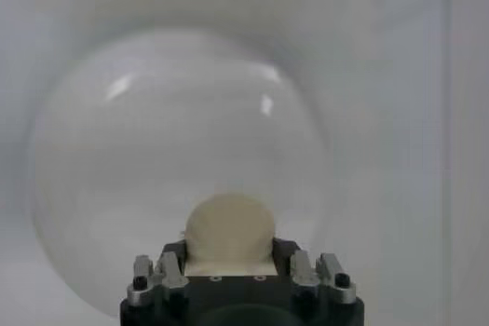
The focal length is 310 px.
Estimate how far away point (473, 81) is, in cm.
41.2
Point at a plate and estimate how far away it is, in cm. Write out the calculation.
Position in the image: (103, 168)
Edge pixels: (36, 204), (307, 113)
Apparent span = sqrt((307 - 36)^2 + (204 - 113)^2) = 286 px
Actual span: about 30.4 cm
Depth = focal length * actual span / apparent span = 310 * 30.4 / 286 = 33.0 cm
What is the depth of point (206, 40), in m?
0.32
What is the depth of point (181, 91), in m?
0.33
